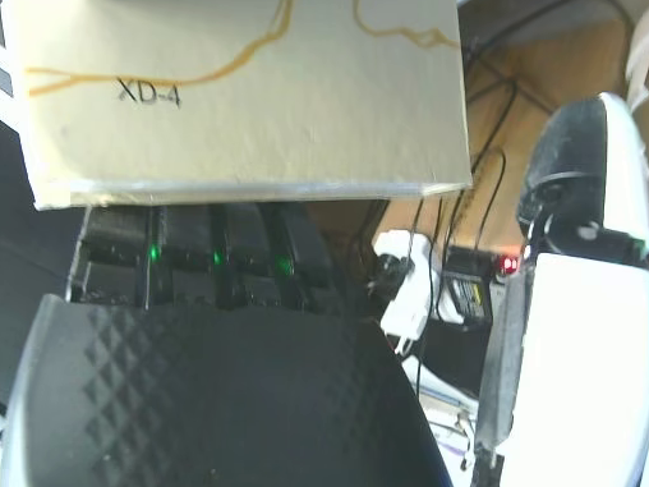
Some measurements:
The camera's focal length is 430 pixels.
<question>how far away is pixel <479, 78> from the camera in this shot
Use mm. Leave out the unit.</question>
<answer>799</answer>
<question>Range to pixel <354, 224>, in mm? Leave out the unit.</question>
<answer>885</answer>
<question>If I'm looking through this camera, how far away is pixel <449, 359>, in mm? Leave out the unit.</question>
<answer>809</answer>
<question>Can you tell how far pixel <503, 185> is from the camera, in mm? Leave out the unit.</question>
<answer>654</answer>
<question>Estimate the distance from the camera to pixel <436, 243>. Use mm. Leave out the unit.</question>
<answer>679</answer>
